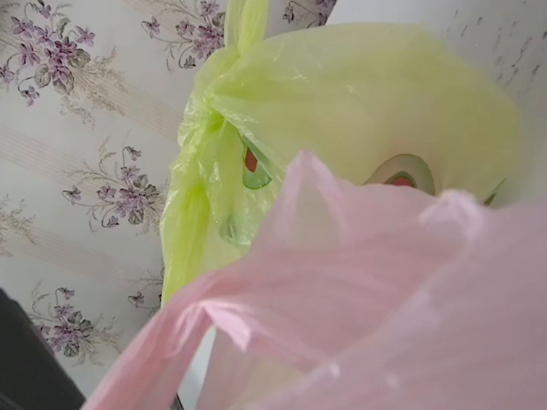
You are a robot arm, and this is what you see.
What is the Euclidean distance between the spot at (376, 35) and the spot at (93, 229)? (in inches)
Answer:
18.7in.
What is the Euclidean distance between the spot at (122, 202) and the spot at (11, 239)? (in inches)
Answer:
6.0in.
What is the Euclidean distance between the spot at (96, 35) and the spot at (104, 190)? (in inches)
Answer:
7.5in.
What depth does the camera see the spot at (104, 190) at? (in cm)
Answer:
63.6cm.
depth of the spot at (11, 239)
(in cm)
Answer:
59.4cm.
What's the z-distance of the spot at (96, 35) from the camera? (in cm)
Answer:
56.6cm.
